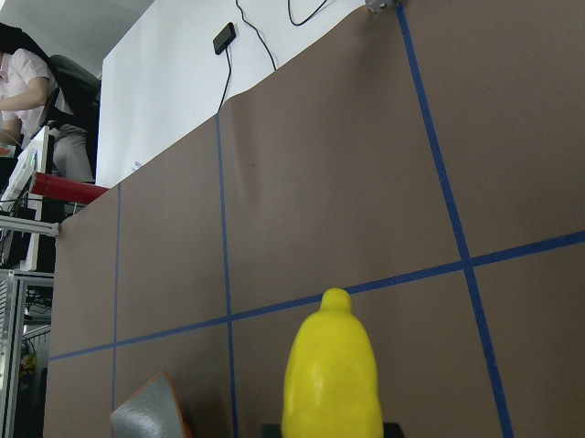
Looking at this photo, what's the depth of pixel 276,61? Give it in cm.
91.0 centimetres
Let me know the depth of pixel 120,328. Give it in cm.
95.0 centimetres
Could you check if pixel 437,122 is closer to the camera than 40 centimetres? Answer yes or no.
No
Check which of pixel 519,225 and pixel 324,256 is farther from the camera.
Pixel 324,256
